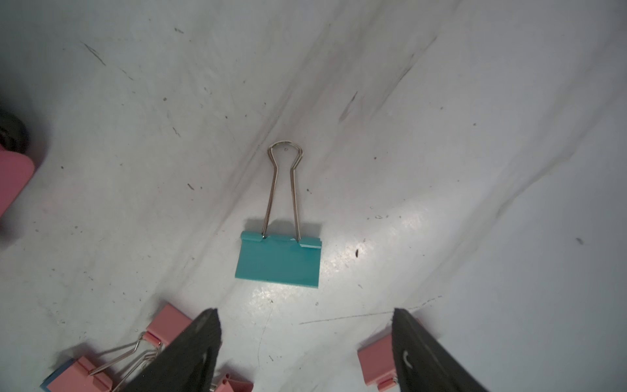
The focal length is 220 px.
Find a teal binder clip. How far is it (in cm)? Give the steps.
Pixel: (279, 259)
Edge pixels: (276, 282), (292, 142)
Apparent size = √((292 - 276)² + (282 - 142)²) = 141 px
Real size ≈ 7.8 cm
Depth = focal length · real size / apparent size = 220 · 7.8 / 141 = 12.2 cm
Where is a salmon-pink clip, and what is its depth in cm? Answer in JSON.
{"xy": [70, 379], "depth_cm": 16.3}
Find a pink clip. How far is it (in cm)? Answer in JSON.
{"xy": [375, 355], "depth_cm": 14.8}
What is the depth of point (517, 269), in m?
0.133
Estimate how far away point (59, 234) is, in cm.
15.1
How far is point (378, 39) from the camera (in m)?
0.113
